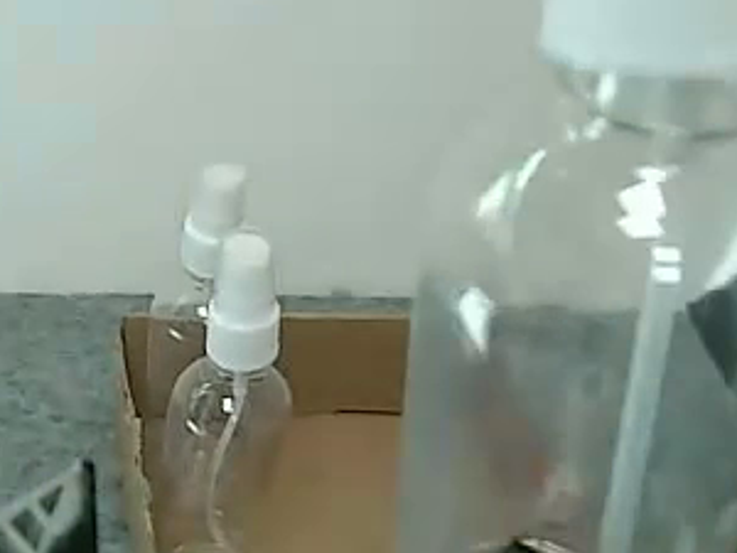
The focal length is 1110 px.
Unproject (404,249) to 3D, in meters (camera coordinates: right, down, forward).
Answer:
(0.019, -0.014, 0.602)

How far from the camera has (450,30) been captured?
544 mm

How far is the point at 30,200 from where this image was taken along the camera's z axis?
545 millimetres

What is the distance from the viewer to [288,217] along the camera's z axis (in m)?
0.577

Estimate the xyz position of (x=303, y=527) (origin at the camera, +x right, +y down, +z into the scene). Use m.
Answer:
(-0.026, 0.099, 0.437)

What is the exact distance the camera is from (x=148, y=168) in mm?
548

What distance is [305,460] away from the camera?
1.563 ft

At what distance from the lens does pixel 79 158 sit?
1.768 feet

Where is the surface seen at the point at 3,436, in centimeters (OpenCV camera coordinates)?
(-15.1, 6.6, 44.3)

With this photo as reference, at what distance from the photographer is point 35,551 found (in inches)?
4.05

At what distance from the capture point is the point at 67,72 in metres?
0.517

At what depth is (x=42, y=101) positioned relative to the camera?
20.53 inches
